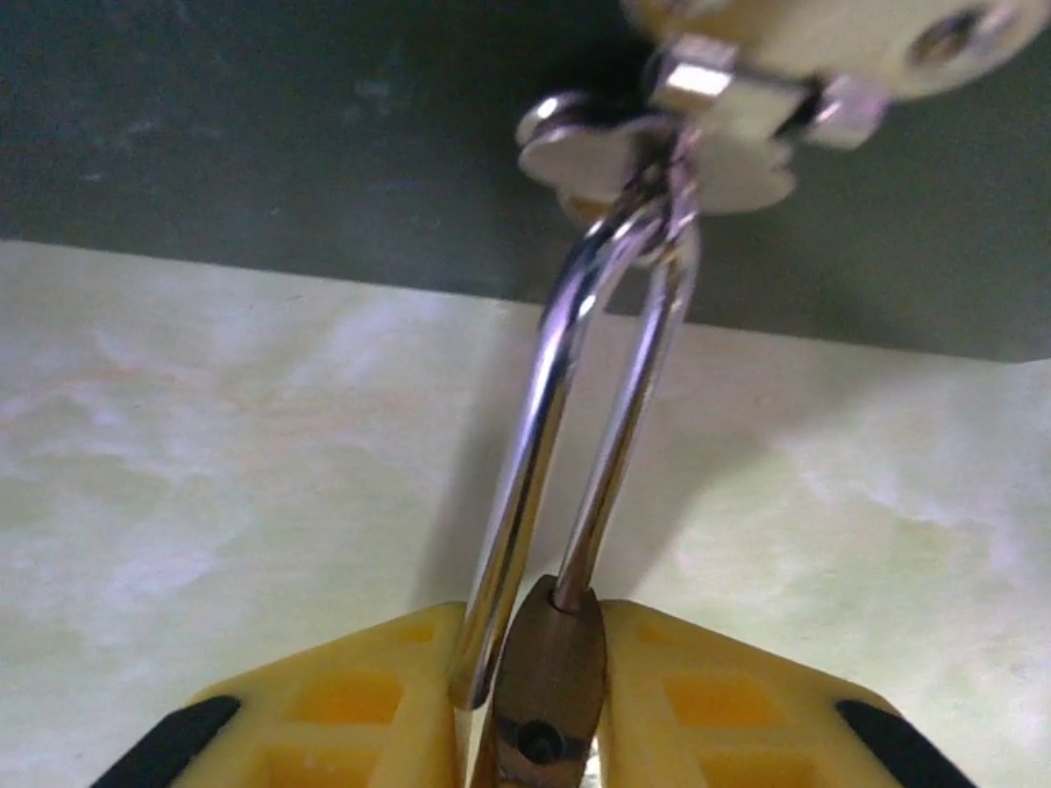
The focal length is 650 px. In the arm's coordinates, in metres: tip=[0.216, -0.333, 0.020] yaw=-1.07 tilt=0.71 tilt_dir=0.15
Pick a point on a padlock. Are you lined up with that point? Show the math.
Padlock: at (555, 678)
Going straight down, the gripper lands at: (532, 595)
Offset right in the image ≈ -0.003 m
Offset up in the image ≈ -0.006 m
Image right, in the arm's axes = (cos(yaw), sin(yaw)) = (cos(-1.07), sin(-1.07)) = (0.480, -0.877)
Image up, in the arm's axes = (-sin(yaw), cos(yaw)) = (0.877, 0.480)
Move = offset right * image right + offset up * image up = -0.003 * (0.480, -0.877) + (-0.006) * (0.877, 0.480) = (-0.007, 0.000) m
Target = tip + move = (0.216, -0.333) + (-0.007, 0.000) = (0.209, -0.333) m
Length of the move = sqrt((-0.007)^2 + 0.000^2) = 0.007 m
Lined up (within 0.02 m)? 0.007 < 0.02, so yes
